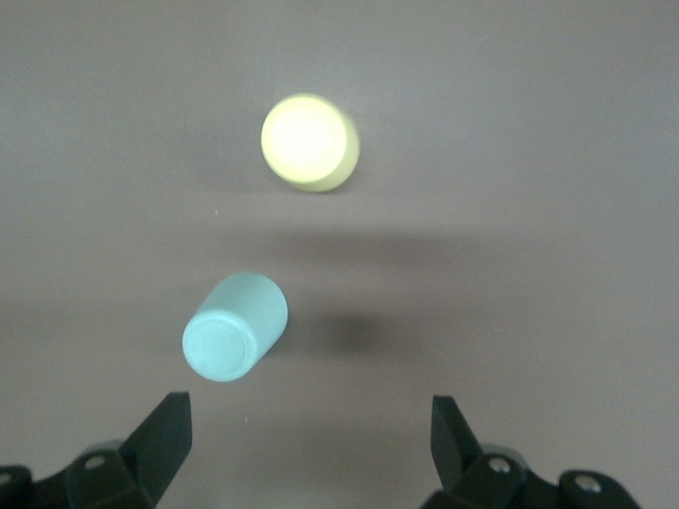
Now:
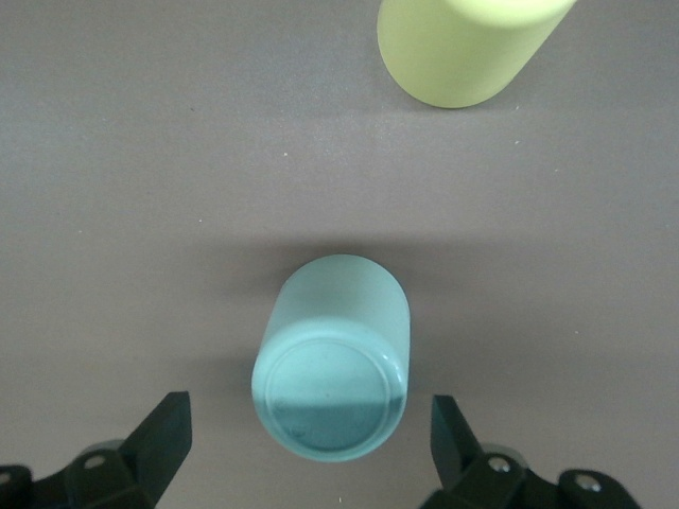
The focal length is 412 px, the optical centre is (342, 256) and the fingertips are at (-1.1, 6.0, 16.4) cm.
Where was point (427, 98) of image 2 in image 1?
[297, 187]
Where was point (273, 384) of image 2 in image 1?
[192, 338]
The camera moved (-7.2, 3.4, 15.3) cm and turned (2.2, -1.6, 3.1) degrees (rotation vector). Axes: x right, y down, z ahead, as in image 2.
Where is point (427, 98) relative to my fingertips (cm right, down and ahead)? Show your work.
Same point in image 1: (297, 187)
Lens distortion: small
Corrected for the turn = (297, 187) rotated by (-2.2, 1.6, -3.1) degrees = (306, 206)
Shift in x = 306 - 427 = -121 px
Pixels from centre = 306 - 342 = -36 px
Depth = (focal length * move right - pixels from centre * move ahead) / shift = (412 * (-7.2) - (-36) * 15.3) / (-121) = (-2966.4 - (-550.8)) / (-121) = -2415.6 / (-121) = 20.0 cm
Right of the camera = (x - centre x) * depth / focal length = (427 - 342) * 20.0 / 412 = 4.1 cm
Down from the camera = (y - centre y) * depth / focal length = (98 - 256) * 20.0 / 412 = -7.7 cm
From the fingertips = (right, down, depth) - fingertips = (4.1, -7.7, 20.0) - (-1.1, 6.0, 16.4) = (5.2, -13.7, 3.6) cm
Between the fingers? no
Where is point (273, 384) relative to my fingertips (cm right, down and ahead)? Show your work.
Same point in image 1: (192, 338)
Lens distortion: small
Corrected for the turn = (192, 338) rotated by (-2.2, 1.6, -3.1) degrees = (209, 361)
Shift in x = 209 - 273 = -64 px
Pixels from centre = 209 - 342 = -133 px
Depth = (focal length * move right - pixels from centre * move ahead) / shift = (412 * (-7.2) - (-133) * 15.3) / (-64) = (-2966.4 - (-2034.9)) / (-64) = -931.5 / (-64) = 14.6 cm
Right of the camera = (x - centre x) * depth / focal length = (273 - 342) * 14.6 / 412 = -2.4 cm
Down from the camera = (y - centre y) * depth / focal length = (384 - 256) * 14.6 / 412 = 4.5 cm
From the fingertips = (right, down, depth) - fingertips = (-2.4, 4.5, 14.6) - (-1.1, 6.0, 16.4) = (-1.3, -1.5, -1.8) cm
Between the fingers? maybe
